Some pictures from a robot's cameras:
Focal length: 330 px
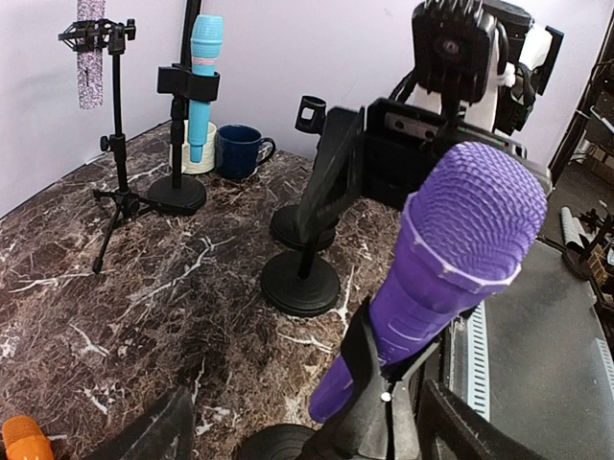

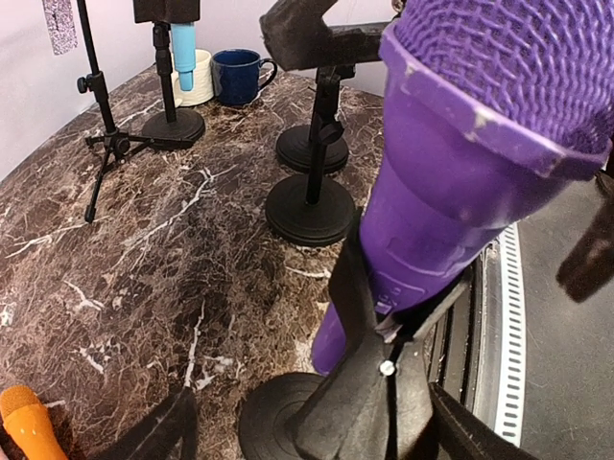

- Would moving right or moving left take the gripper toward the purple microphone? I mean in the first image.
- right
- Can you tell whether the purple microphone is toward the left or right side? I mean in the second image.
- right
